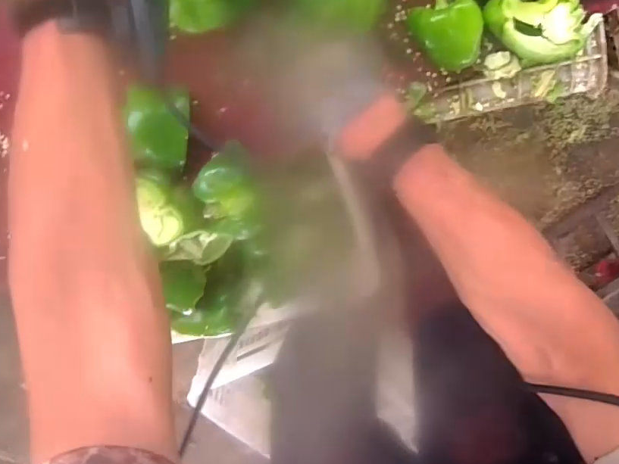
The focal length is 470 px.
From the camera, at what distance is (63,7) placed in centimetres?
20.0

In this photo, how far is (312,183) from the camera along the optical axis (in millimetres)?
580

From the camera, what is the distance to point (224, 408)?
2.682 ft

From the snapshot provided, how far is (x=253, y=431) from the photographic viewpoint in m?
0.820

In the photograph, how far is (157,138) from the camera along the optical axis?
17.82 inches

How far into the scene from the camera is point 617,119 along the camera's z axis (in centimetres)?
83.2

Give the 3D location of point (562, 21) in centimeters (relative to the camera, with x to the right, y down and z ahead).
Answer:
(25.0, -19.7, 37.2)

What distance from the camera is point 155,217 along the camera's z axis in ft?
1.599

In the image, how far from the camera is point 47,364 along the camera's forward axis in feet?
0.508

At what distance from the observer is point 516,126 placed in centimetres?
82.1
